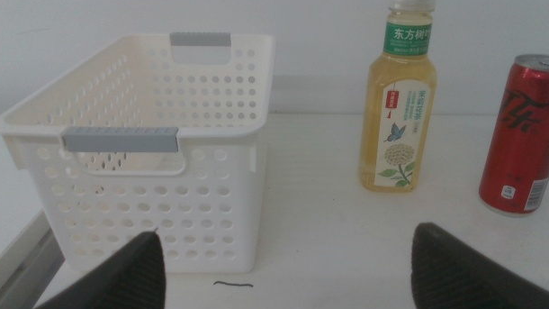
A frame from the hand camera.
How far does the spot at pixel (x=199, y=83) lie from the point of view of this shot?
The depth is 20 inches.
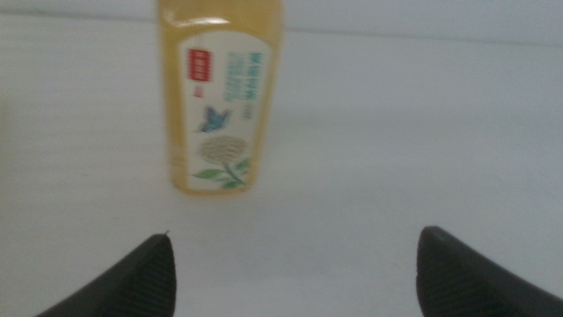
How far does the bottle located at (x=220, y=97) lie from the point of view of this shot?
The depth is 8 inches.
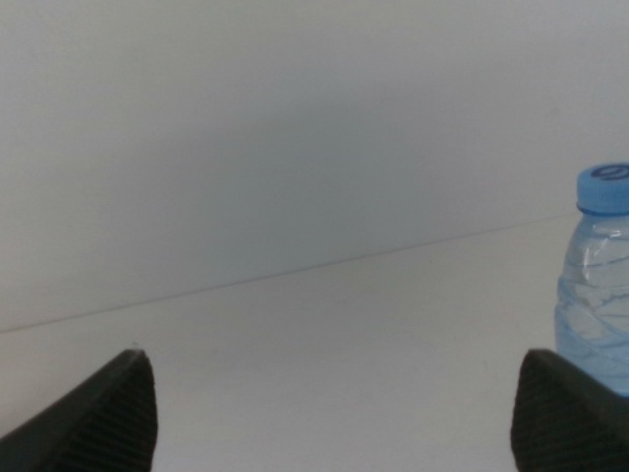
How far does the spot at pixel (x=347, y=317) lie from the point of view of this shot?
The depth is 21 inches.
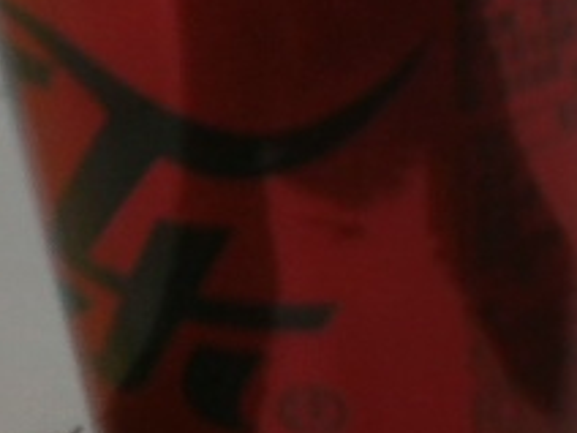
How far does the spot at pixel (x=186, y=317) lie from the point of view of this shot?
The depth is 10 inches.
